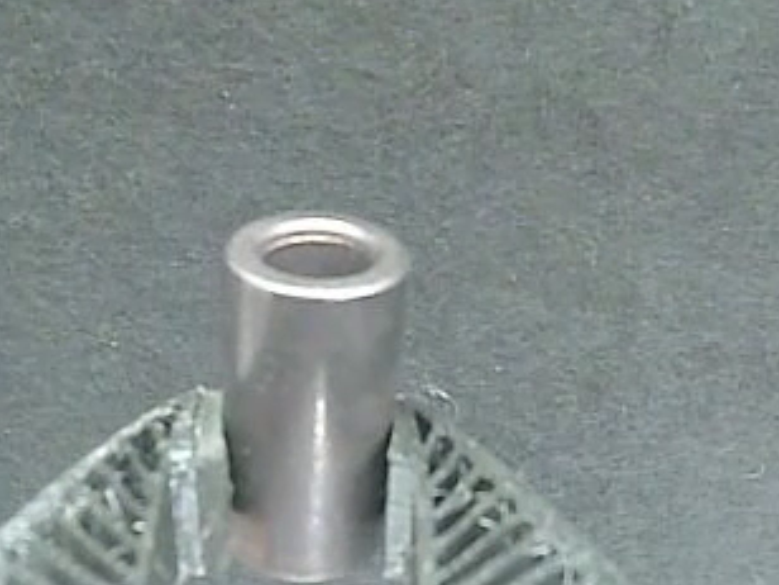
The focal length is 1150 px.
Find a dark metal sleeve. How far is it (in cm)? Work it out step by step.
Pixel: (314, 383)
Opposite edges: (223, 396), (393, 399)
Size in pixels = sqrt((393 - 223)^2 + (399 - 396)^2) = 170 px
True size: about 1.8 cm
Distance = focal length * true size / size in pixels = 1150 * 1.8 / 170 = 12.2 cm
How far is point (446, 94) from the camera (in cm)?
23.1
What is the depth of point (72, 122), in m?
0.234
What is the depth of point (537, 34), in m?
0.230
